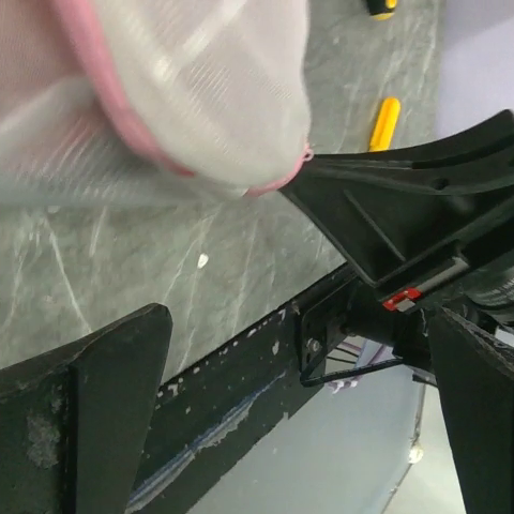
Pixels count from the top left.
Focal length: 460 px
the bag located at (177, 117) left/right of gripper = left
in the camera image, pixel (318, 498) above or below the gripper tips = below
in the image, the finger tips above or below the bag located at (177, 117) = below
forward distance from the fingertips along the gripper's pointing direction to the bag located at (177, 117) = 24 millimeters
